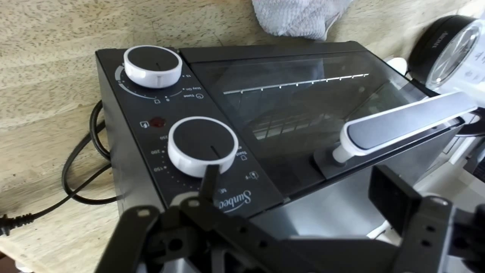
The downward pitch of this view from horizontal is 38 deg.
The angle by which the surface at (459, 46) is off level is 3 deg.
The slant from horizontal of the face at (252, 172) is 80 deg.
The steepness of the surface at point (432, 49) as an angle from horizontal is 83 deg.
